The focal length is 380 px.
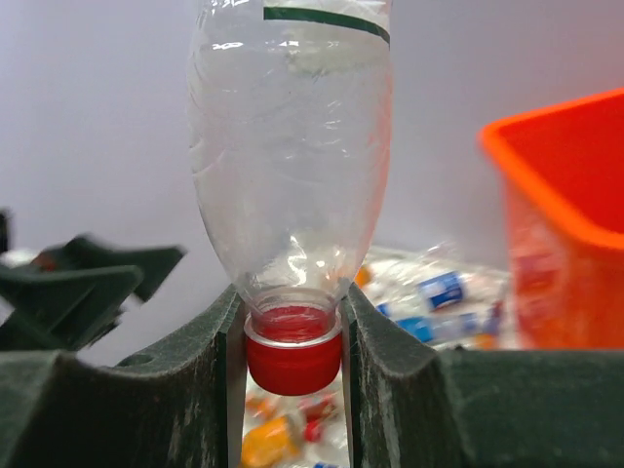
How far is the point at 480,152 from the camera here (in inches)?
27.02

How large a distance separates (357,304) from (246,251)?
3.6 centimetres

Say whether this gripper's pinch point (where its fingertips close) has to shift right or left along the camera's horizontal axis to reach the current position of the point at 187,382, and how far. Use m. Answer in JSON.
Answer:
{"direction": "left", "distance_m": 0.017}

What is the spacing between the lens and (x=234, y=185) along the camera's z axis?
10.7 centimetres

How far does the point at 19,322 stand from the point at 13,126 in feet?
1.72

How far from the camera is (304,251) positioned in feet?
0.38

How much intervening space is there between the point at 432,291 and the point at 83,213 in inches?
27.15

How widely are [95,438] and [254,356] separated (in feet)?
0.24

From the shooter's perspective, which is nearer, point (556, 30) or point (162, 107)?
point (556, 30)

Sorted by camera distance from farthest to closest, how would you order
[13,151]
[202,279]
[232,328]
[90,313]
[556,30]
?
[202,279] > [13,151] > [556,30] > [90,313] > [232,328]

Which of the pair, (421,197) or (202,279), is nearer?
(421,197)

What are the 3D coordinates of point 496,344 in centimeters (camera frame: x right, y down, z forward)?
(28.9, 17.2, 60.4)

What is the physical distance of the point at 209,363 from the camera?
81 millimetres

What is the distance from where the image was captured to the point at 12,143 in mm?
637

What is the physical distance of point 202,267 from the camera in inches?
37.53

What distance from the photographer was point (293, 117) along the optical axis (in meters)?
0.10

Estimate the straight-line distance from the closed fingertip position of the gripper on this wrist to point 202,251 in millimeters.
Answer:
845

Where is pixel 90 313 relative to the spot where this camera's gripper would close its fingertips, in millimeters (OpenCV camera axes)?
(-169, 40, 145)

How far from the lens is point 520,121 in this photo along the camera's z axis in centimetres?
48.4

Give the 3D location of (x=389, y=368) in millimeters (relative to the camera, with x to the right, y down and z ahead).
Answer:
(12, 21, 62)

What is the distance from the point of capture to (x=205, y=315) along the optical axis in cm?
10.4

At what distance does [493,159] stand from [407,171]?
38.1cm

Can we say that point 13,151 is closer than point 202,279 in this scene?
Yes

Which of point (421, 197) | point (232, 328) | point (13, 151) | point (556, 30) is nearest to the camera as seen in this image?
point (232, 328)

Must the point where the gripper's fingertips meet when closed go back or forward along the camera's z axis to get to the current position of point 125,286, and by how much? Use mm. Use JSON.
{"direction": "forward", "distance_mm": 150}

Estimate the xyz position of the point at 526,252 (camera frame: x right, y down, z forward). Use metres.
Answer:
(0.256, 0.018, 0.461)
